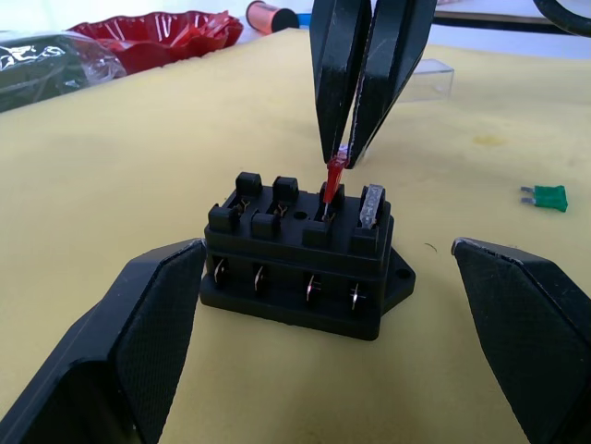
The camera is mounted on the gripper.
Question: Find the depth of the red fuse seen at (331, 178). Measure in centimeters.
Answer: 13.0

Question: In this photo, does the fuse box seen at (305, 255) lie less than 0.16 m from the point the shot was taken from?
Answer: yes

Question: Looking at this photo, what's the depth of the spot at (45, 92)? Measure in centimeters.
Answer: 35.7

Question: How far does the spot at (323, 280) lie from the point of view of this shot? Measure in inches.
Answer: 4.8

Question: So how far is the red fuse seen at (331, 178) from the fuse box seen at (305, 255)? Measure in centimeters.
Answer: 3.0

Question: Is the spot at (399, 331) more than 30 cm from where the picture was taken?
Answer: no

